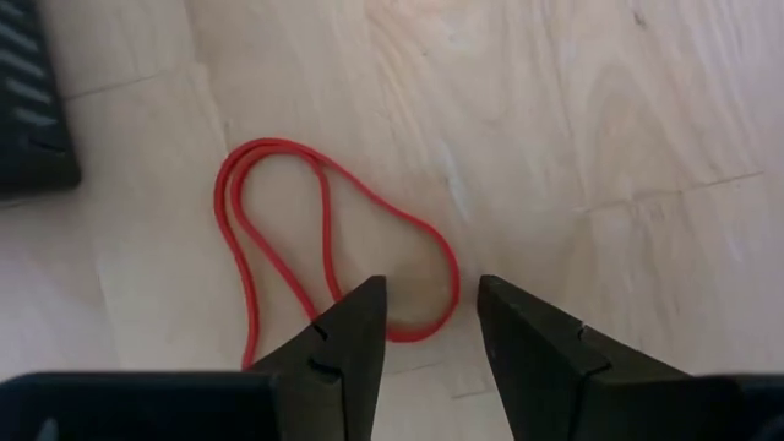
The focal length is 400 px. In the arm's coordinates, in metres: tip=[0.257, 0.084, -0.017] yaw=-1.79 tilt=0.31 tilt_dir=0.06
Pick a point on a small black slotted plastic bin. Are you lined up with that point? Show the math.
Small black slotted plastic bin: pixel (39, 167)
Going straight down, the gripper lands at: (431, 288)
Error right in the image ≈ -0.097 m
Error up in the image ≈ 0.032 m
Image right, in the arm's axes = (cos(yaw), sin(yaw)) = (cos(-1.79), sin(-1.79)) = (-0.217, -0.976)
Image up, in the arm's axes = (-sin(yaw), cos(yaw)) = (0.976, -0.217)
Move = error right × image right + error up × image up = -0.097 × (-0.217, -0.976) + 0.032 × (0.976, -0.217) = (0.052, 0.088) m
New position = tip + move = (0.257, 0.084) + (0.052, 0.088) = (0.309, 0.172) m
Distance to move = √(0.052² + 0.088²) = 0.102 m
Lined up (within 0.02 m)? 0.102 ≥ 0.02, so no
